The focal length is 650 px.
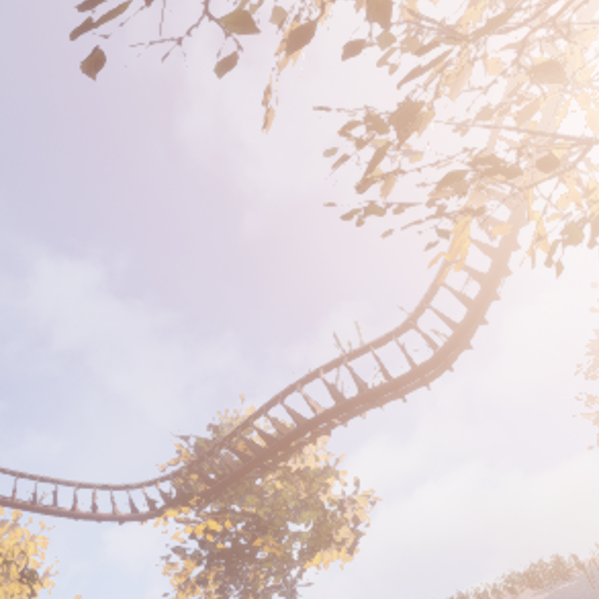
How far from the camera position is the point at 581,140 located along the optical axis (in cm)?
834

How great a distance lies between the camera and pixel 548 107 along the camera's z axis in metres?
22.4

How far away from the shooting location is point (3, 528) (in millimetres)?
26657

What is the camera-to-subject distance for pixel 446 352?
1976 centimetres

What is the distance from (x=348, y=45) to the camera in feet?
23.2

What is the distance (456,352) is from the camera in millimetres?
21141

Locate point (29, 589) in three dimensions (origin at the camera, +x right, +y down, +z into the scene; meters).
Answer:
(-11.79, 12.70, 25.91)

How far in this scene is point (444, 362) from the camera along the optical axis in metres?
20.5

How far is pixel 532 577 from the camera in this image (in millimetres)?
35885

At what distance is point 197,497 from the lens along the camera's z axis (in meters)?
25.1
